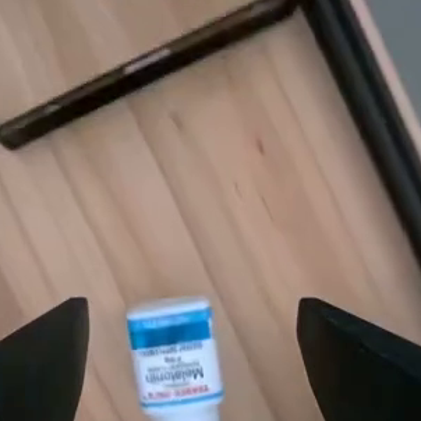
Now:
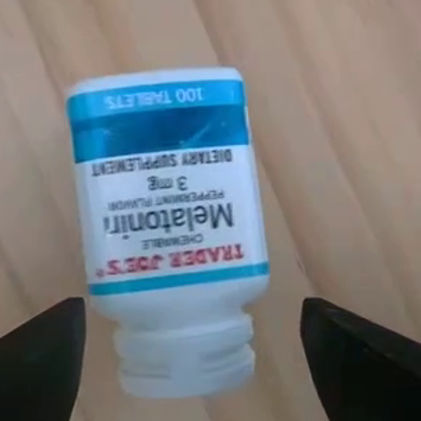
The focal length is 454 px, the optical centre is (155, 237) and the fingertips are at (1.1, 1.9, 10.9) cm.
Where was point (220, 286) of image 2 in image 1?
[199, 404]
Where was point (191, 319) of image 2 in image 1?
[187, 418]
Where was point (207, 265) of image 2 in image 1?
[191, 395]
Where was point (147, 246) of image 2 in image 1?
[164, 387]
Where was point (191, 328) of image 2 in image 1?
out of view
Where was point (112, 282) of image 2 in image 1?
[150, 402]
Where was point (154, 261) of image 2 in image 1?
[168, 393]
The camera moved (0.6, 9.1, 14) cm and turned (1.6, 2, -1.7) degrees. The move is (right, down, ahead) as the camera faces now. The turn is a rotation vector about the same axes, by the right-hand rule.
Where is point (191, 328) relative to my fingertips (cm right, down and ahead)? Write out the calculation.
In image 1: out of view, so can't triangulate
Depth by eye ≈ 10.1 cm
Right of the camera = (x - centre x) · depth / focal length = (191 - 155) · 10.1 / 454 = 0.8 cm
Down from the camera = (y - centre y) · depth / focal length = (328 - 237) · 10.1 / 454 = 2.0 cm
Offset = (right, down, depth) - fingertips = (0.8, 2.0, 10.1) - (1.1, 1.9, 10.9) = (-0.3, 0.1, -0.8) cm
Would closing now pinch that exact spot? yes
